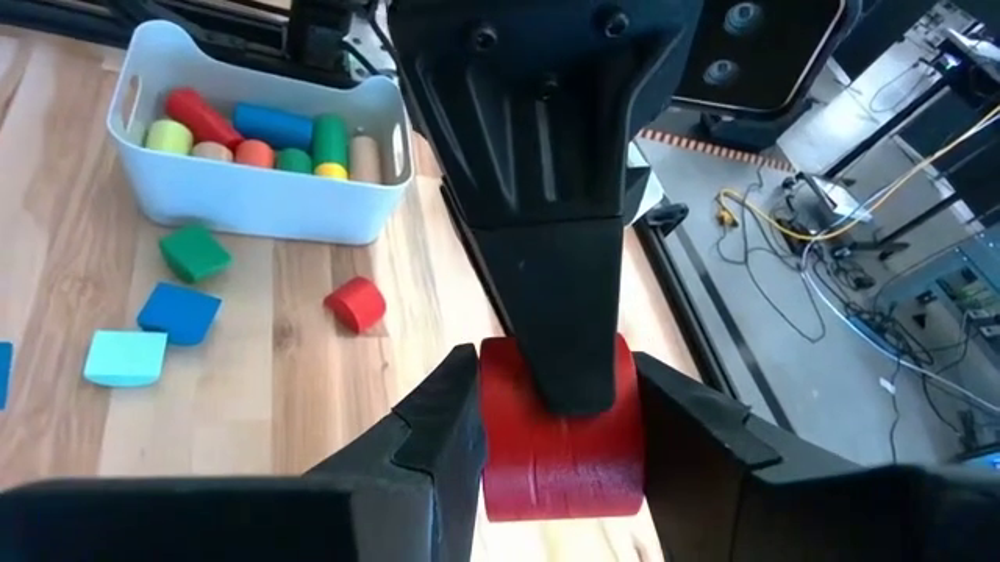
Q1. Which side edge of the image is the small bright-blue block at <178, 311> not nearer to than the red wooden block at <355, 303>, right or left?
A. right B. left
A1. A. right

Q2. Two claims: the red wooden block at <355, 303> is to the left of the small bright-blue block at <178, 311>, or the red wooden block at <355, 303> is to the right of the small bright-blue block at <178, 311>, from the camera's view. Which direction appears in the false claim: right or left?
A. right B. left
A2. B. left

